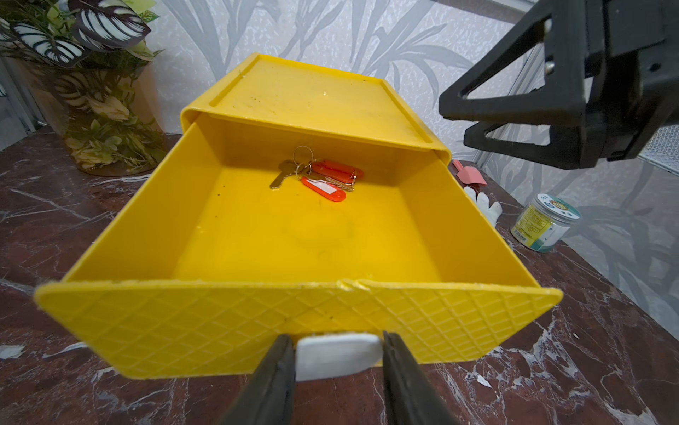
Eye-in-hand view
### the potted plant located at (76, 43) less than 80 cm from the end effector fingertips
yep

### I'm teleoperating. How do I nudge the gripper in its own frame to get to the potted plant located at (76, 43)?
31.4 cm to the left, 12.8 cm up and 27.7 cm forward

